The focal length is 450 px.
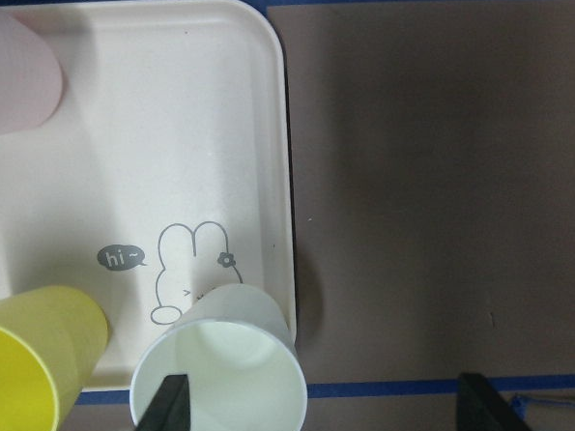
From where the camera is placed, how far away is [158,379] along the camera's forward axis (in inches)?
8.57

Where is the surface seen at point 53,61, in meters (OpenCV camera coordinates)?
(-0.125, -0.082, 0.242)

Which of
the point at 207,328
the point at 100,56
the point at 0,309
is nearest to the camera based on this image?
the point at 0,309

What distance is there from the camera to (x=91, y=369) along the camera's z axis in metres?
0.241

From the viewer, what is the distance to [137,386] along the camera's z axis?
19.6 centimetres

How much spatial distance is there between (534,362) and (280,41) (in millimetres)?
254

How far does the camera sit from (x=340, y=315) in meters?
0.279

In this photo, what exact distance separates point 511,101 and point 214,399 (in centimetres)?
24.0

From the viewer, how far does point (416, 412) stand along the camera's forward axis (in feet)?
0.948

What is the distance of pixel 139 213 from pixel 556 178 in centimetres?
24.8

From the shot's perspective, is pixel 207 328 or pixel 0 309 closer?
pixel 0 309

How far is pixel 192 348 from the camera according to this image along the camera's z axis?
0.275 m

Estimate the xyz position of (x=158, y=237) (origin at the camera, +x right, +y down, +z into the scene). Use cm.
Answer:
(-7.7, 1.3, 26.8)

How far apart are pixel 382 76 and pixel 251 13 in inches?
3.14

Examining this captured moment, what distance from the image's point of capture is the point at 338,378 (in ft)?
0.937

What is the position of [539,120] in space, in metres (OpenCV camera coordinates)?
(0.147, -0.055, 0.260)

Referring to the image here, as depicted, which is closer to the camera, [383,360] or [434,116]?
[434,116]

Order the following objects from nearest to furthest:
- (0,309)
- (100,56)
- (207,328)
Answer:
(0,309)
(100,56)
(207,328)

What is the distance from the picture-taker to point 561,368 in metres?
0.284

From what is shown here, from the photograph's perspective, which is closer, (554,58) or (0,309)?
(0,309)

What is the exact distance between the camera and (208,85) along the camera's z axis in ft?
0.833

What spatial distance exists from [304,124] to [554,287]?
7.27 inches

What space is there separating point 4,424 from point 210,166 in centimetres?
17.0
